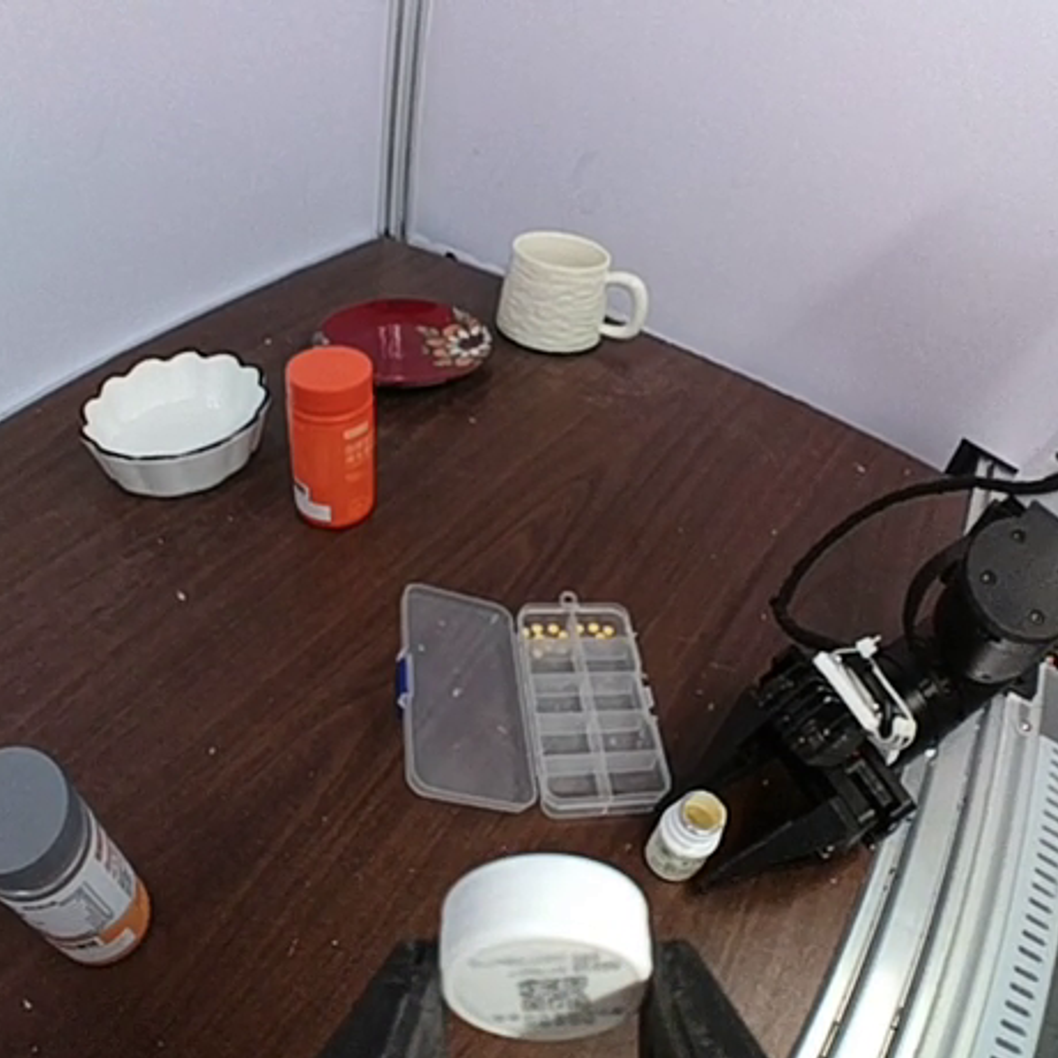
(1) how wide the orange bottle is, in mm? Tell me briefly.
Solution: About 52 mm across.
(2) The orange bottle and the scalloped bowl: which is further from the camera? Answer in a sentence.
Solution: The farther one is the scalloped bowl.
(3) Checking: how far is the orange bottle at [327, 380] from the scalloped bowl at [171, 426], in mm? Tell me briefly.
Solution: About 188 mm, straight-line.
